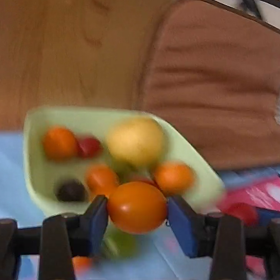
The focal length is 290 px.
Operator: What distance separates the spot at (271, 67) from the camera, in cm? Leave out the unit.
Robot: 55
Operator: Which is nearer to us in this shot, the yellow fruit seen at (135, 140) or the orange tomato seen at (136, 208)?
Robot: orange tomato
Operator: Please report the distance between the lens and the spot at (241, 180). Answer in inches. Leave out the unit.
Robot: 15
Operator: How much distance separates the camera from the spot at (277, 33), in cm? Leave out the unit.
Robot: 51
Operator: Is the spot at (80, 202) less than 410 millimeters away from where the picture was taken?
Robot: yep
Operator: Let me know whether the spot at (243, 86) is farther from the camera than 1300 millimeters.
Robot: nope
